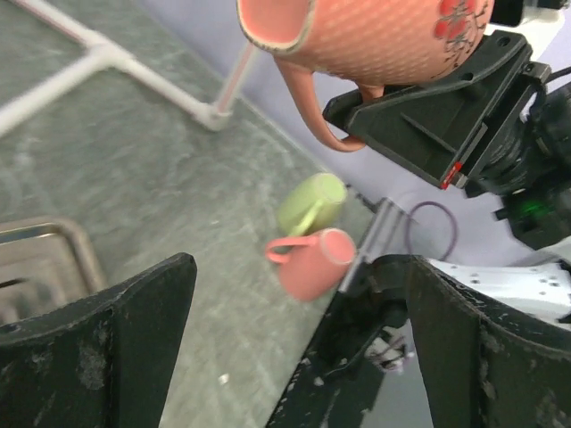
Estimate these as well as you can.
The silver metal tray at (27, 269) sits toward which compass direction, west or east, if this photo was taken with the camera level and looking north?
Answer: West
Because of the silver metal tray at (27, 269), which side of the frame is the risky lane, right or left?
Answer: Left
